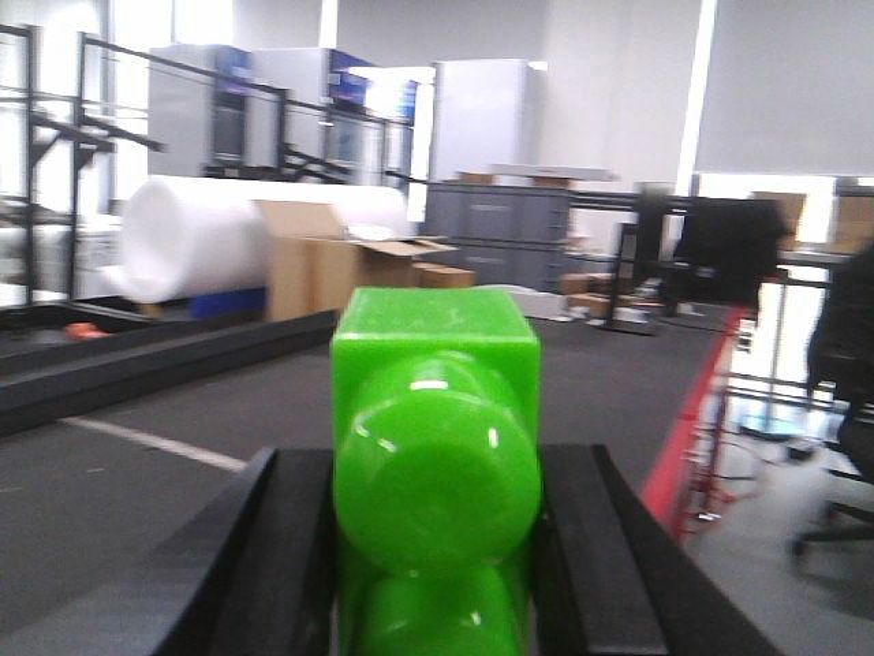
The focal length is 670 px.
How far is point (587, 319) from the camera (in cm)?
226.8
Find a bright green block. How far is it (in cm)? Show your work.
Pixel: (434, 365)
Opposite edges: (335, 472), (538, 470)
Span in the image = sqrt((538 - 335)**2 + (472 - 470)**2) = 203 px
Real span ~ 2.9 cm
Depth = focal length * real span / span in the image = 670 * 2.9 / 203 = 9.6 cm
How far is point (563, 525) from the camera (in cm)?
9.7
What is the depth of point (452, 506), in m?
0.093
